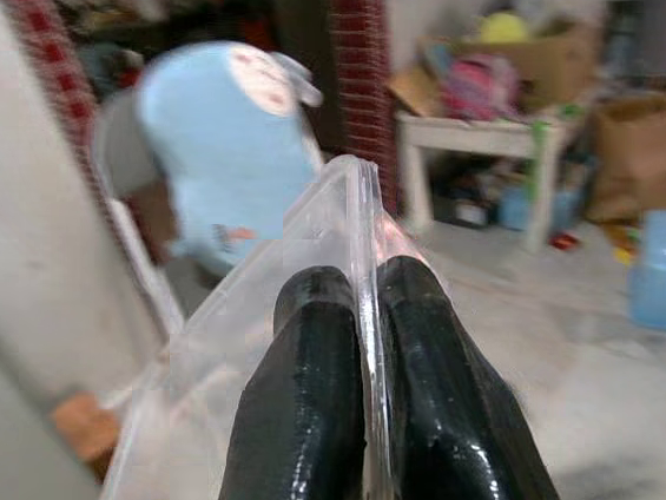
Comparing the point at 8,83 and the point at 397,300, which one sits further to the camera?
the point at 8,83

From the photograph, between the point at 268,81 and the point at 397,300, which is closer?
the point at 397,300

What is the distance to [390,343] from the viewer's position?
0.073 meters

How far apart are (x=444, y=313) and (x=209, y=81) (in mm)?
951

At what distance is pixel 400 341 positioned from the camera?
0.230 ft

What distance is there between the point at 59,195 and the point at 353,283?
1.033 metres

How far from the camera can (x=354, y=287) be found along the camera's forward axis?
9.2 centimetres

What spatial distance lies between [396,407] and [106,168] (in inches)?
37.84

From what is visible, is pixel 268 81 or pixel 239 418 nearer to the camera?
pixel 239 418

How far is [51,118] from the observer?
35.95 inches

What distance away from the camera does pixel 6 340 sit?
3.057 feet

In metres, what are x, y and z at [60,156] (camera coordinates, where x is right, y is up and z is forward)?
(-0.545, 0.187, 0.938)

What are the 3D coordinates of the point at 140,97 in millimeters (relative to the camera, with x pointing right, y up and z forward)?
(-362, 287, 890)

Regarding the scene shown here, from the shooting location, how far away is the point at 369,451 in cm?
6.8

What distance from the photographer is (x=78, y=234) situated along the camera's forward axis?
3.260ft

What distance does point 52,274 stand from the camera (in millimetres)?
971

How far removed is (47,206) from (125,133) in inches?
8.71

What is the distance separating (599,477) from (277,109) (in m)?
0.933

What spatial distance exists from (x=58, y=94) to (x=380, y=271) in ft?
3.320

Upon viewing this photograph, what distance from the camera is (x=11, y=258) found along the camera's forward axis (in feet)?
2.996

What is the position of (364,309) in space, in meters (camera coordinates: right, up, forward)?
(0.005, -0.011, 0.085)
